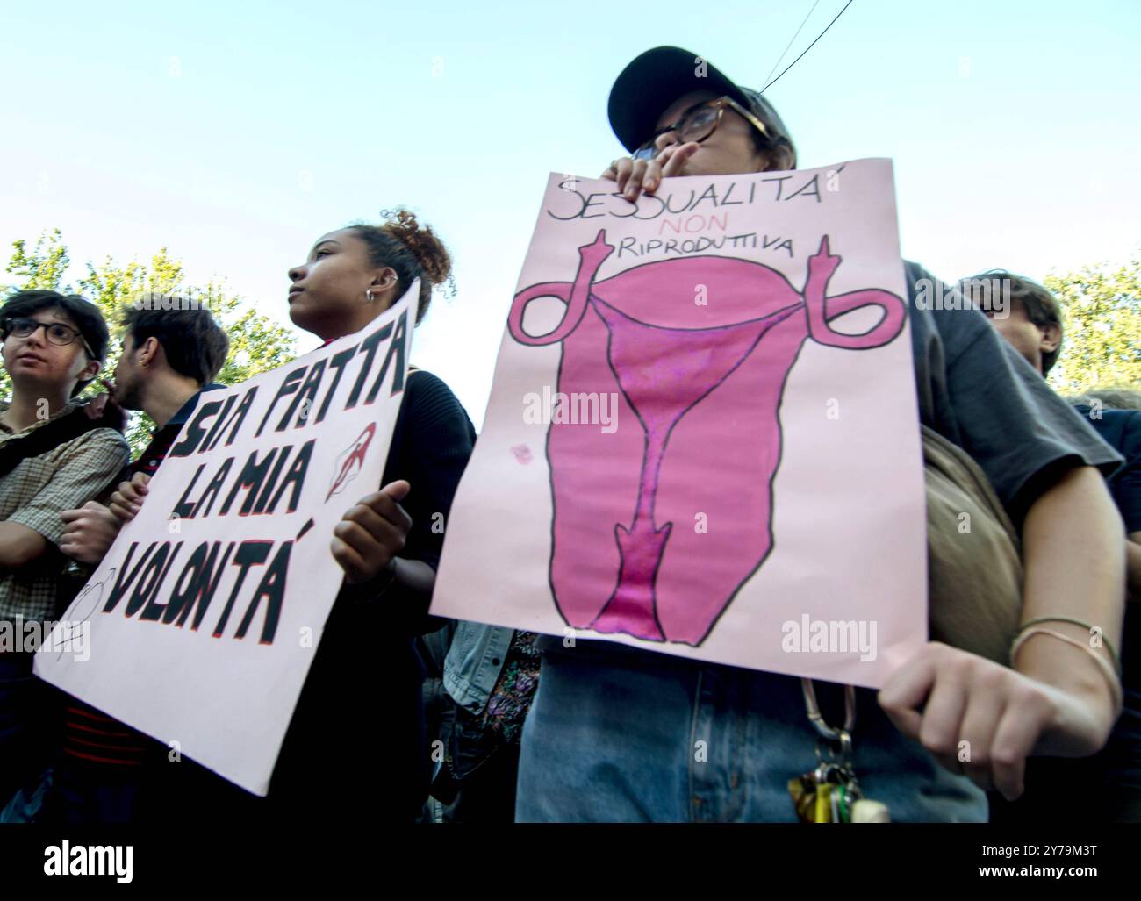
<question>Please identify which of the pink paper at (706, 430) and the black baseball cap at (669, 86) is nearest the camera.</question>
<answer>The pink paper.</answer>
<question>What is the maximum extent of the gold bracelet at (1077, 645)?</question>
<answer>3.2 inches.</answer>
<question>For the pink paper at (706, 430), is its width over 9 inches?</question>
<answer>Yep.</answer>
